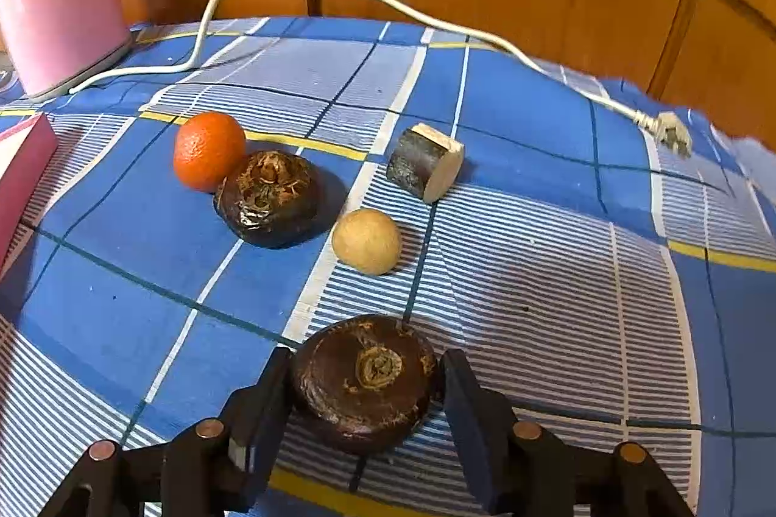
**If things can only be pushed leftward in the camera's view, which of the orange at (211, 141) or the small yellow fruit at (366, 240) should be pushed to widen the gap between them?**
the orange

**With y measured upward from the image's bottom edge, which of the small yellow fruit at (366, 240) or the orange at (211, 141) comes first when sorting by y descending?**
the orange

**If a laser dot intended for the orange at (211, 141) fell on the small yellow fruit at (366, 240), would the dot be off to the right or left of where it should be?**
right

